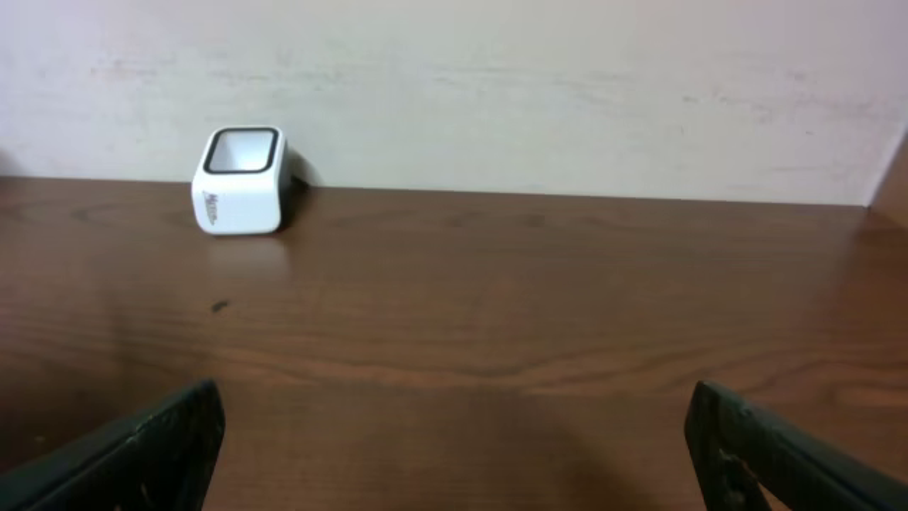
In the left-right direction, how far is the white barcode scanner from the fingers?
21.7 cm left
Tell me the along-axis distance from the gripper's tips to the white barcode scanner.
approximately 38.6 cm
